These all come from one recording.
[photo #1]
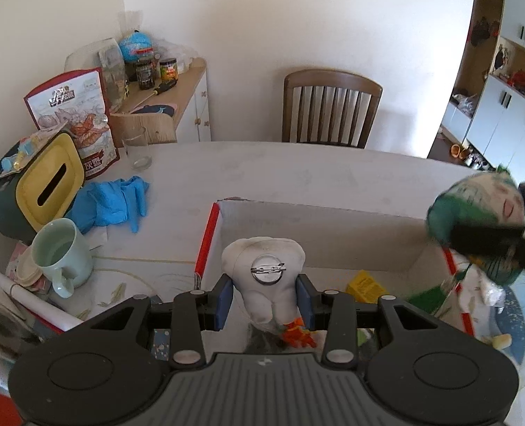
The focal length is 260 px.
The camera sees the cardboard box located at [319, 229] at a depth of 30cm.
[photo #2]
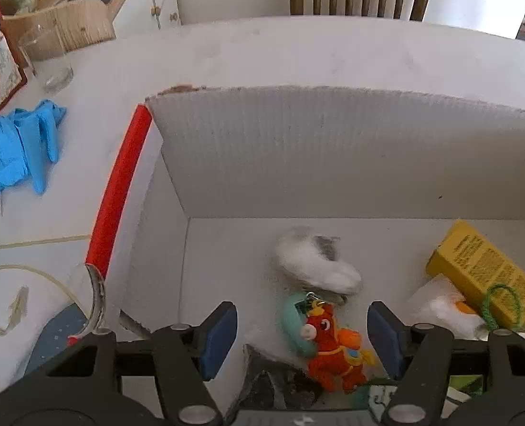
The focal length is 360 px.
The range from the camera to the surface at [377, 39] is 37cm.
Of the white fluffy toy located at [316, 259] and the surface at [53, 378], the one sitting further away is the white fluffy toy located at [316, 259].
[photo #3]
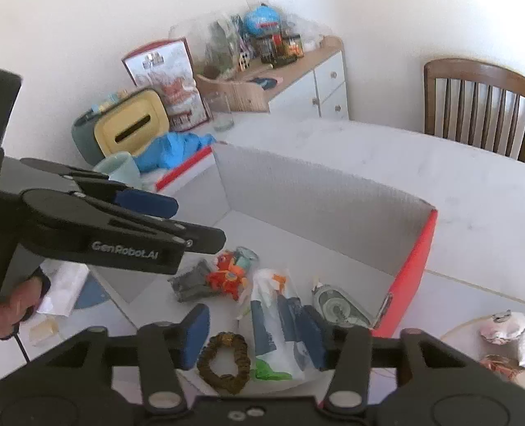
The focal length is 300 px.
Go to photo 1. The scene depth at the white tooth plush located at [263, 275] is 12cm.
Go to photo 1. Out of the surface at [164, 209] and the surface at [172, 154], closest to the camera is the surface at [164, 209].
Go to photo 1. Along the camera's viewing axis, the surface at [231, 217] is 29cm out.
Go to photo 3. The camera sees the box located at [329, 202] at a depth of 30cm.
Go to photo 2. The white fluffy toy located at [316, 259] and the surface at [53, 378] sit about 15cm from each other.
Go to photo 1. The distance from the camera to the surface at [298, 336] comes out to 25cm.
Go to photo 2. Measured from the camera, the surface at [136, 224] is 15cm away.
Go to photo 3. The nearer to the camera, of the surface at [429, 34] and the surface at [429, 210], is the surface at [429, 210].
